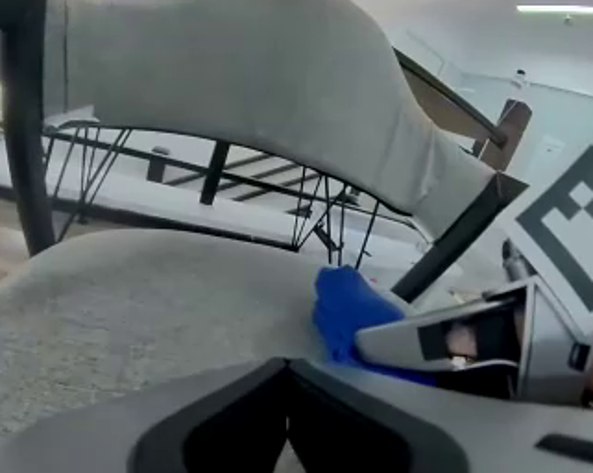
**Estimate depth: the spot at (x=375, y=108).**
37.3cm

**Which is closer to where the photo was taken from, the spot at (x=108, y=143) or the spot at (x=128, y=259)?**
the spot at (x=128, y=259)

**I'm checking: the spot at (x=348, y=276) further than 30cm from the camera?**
no

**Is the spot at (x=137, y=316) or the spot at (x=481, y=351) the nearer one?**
the spot at (x=481, y=351)

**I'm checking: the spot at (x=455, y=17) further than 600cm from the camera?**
no

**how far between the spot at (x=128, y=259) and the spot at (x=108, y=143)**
100.0cm

